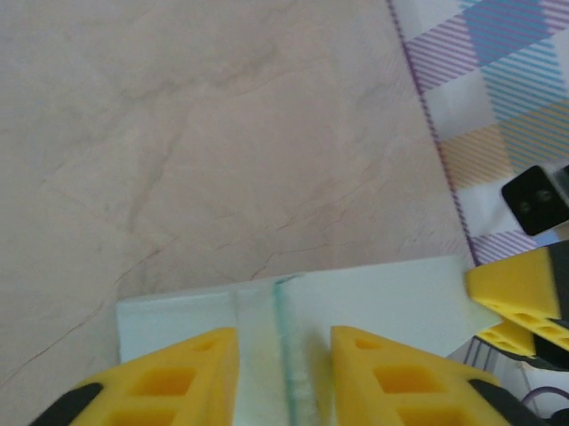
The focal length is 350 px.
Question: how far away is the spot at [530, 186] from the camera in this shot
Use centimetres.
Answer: 23.9 cm

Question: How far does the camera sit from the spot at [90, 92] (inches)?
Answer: 6.6 in

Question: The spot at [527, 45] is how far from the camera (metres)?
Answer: 0.483 m

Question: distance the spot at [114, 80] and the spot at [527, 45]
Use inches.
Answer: 21.9 in

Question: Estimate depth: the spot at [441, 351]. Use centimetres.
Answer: 14.2 cm

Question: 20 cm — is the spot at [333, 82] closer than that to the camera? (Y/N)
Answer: N

